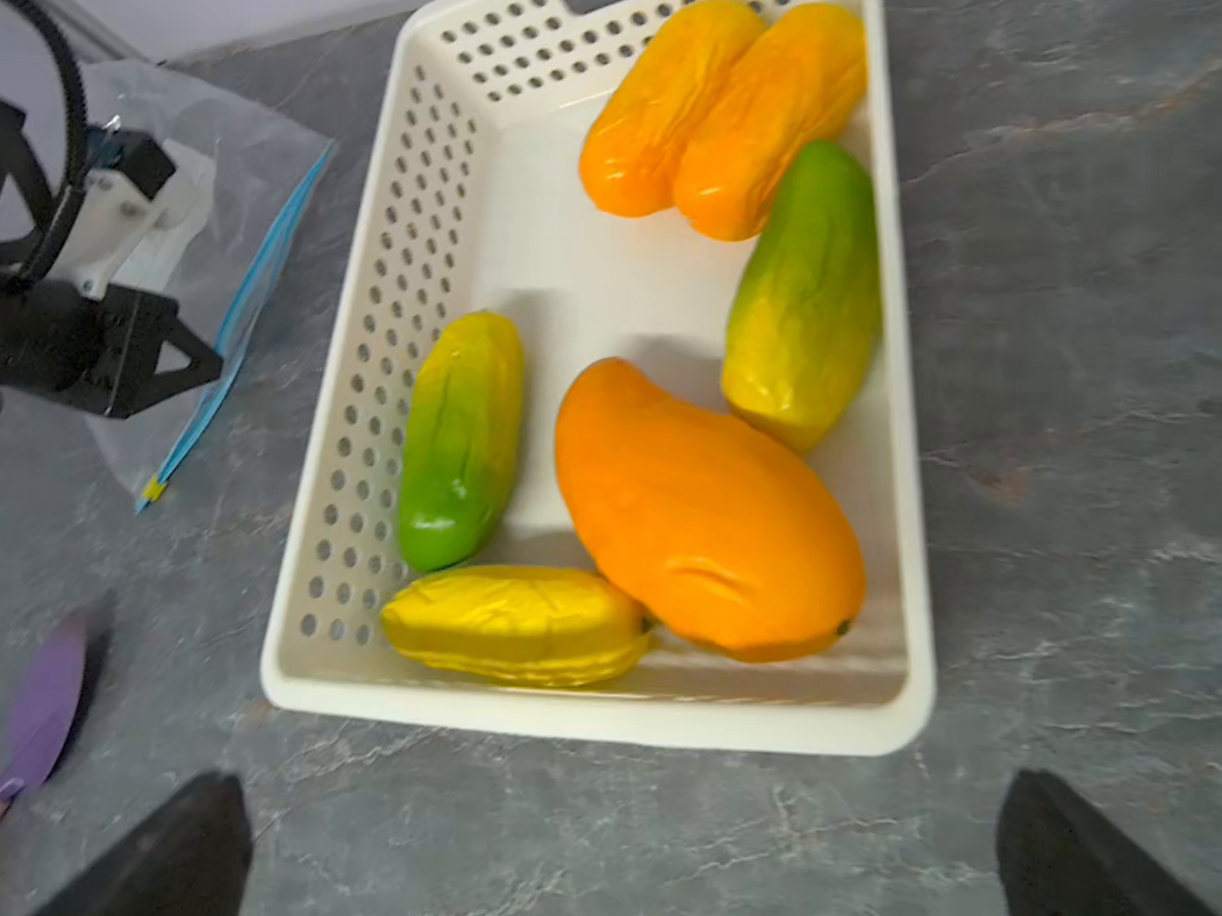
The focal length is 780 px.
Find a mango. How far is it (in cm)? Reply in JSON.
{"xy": [705, 513], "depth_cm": 27.1}
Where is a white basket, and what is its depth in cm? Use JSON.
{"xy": [583, 728], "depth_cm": 24.8}
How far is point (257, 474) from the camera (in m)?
0.48
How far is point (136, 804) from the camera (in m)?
0.43
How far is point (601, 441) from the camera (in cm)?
31.3
